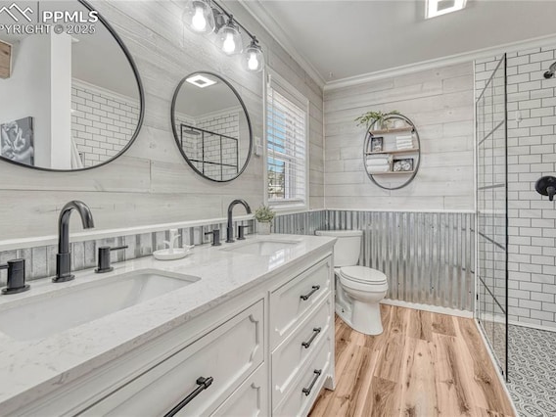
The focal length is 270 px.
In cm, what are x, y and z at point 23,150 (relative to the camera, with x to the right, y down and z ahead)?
(-80, -18, 89)

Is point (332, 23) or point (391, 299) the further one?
point (391, 299)

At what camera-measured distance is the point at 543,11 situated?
1.95m

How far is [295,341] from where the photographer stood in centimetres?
119

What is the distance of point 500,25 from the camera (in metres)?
2.13

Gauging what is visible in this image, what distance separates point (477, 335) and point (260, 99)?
2.63 meters

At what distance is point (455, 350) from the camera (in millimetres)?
2003

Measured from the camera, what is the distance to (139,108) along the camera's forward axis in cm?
122

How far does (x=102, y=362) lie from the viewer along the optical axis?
0.47 metres

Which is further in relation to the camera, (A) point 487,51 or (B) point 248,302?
(A) point 487,51

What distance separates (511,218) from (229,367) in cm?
281

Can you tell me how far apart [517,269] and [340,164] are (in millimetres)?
1958

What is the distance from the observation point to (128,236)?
3.75 feet

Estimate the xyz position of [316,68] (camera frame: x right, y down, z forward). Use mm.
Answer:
(415, -1482, 2849)

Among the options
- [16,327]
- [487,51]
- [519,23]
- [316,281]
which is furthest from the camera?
[487,51]

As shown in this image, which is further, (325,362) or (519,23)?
(519,23)

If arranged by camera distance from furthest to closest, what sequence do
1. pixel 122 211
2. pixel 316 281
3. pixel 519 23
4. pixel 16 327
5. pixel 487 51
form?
1. pixel 487 51
2. pixel 519 23
3. pixel 316 281
4. pixel 122 211
5. pixel 16 327

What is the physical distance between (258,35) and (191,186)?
1.36 metres

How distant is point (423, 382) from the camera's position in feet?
5.51

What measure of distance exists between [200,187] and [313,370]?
1.15 metres

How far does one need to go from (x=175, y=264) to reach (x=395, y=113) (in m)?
2.72

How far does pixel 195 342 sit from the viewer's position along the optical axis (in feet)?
2.22

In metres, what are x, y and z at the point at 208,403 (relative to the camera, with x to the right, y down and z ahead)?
(-0.18, 0.51, 0.72)
